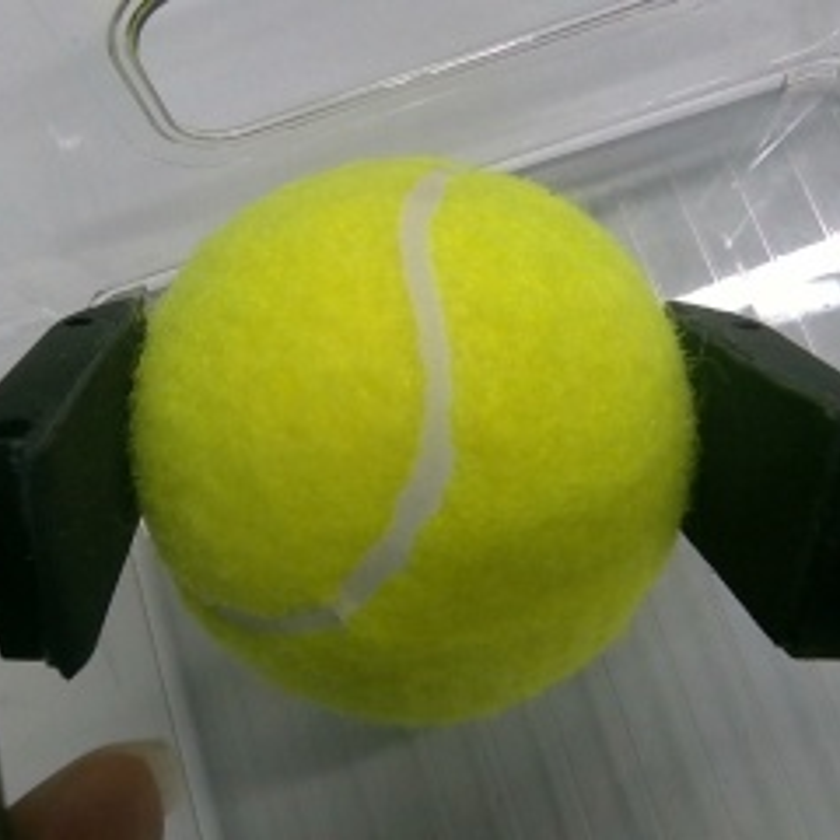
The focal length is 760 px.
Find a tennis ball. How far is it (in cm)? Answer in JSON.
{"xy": [411, 411], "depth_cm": 7.7}
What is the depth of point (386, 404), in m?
0.078
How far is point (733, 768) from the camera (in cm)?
11.4
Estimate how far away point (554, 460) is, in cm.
7.9
